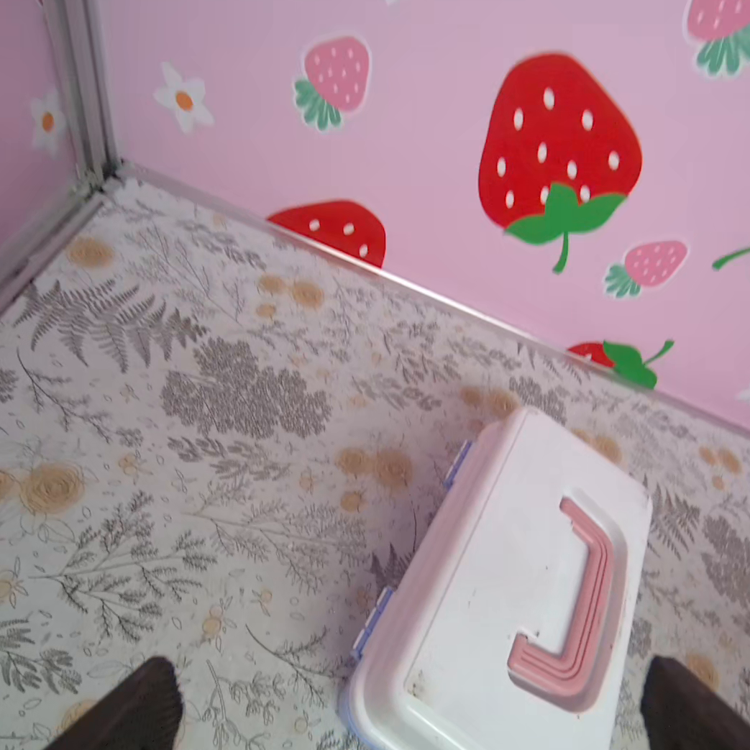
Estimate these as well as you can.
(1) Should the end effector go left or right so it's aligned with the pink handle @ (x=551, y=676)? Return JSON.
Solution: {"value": "right"}
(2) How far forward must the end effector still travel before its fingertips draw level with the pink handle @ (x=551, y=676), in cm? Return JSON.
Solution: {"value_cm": 14}
